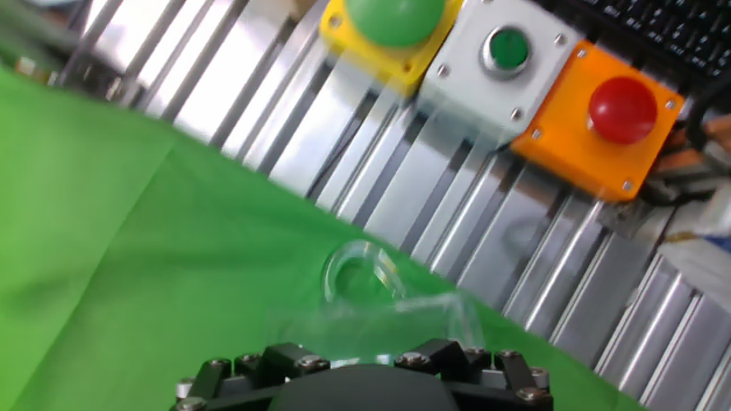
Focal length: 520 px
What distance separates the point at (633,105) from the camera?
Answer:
Somewhere near 301 millimeters.
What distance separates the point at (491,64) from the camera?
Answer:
Somewhere near 305 millimeters.
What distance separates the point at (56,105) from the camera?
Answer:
Somewhere near 369 millimeters.
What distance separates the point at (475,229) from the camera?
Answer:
Somewhere near 385 millimeters.
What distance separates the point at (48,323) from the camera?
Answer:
Somewhere near 374 millimeters.
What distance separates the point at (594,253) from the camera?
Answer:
Somewhere near 385 millimeters.
